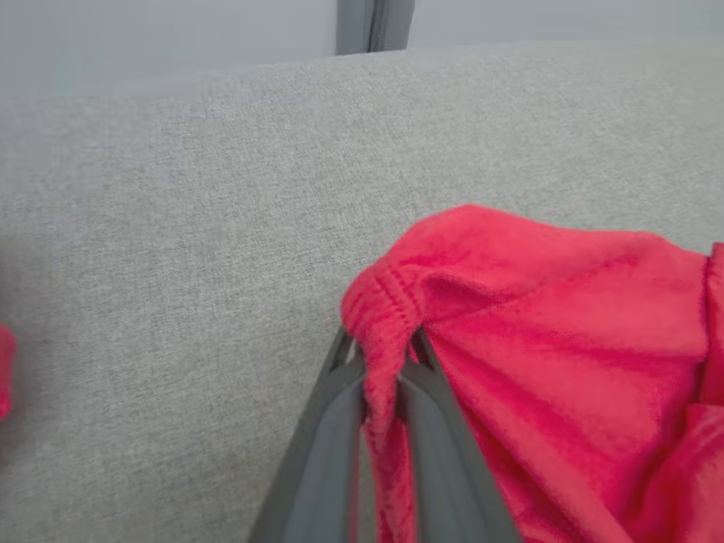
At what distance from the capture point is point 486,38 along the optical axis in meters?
0.609

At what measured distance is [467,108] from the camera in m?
0.229

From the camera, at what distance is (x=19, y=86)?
1.557 ft

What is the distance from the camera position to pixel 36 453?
0.131 meters

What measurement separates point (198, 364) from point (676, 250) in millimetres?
230

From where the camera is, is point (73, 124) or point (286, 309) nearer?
point (286, 309)

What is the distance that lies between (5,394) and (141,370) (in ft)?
0.130

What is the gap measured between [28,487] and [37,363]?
4.4cm

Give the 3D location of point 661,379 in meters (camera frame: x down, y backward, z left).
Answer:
(0.049, -0.152, -0.135)

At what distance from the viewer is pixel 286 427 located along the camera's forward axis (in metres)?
0.141

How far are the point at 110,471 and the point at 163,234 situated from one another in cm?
9.7

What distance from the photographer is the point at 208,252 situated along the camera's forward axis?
17.0cm

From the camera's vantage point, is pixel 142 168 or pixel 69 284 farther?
pixel 142 168

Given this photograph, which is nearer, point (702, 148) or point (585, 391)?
point (585, 391)

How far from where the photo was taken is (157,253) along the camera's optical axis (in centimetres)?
16.8

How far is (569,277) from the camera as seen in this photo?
0.493 feet

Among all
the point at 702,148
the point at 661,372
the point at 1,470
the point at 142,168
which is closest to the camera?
the point at 1,470

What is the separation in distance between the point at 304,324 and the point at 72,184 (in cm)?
13.0

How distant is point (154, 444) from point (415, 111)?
211mm

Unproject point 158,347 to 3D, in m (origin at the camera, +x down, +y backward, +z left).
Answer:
(0.030, -0.150, 0.081)

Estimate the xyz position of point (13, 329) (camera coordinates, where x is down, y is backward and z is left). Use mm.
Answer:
(23, -148, 137)

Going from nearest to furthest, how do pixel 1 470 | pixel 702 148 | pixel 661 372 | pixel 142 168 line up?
pixel 1 470, pixel 661 372, pixel 142 168, pixel 702 148

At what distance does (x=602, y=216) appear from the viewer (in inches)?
7.86
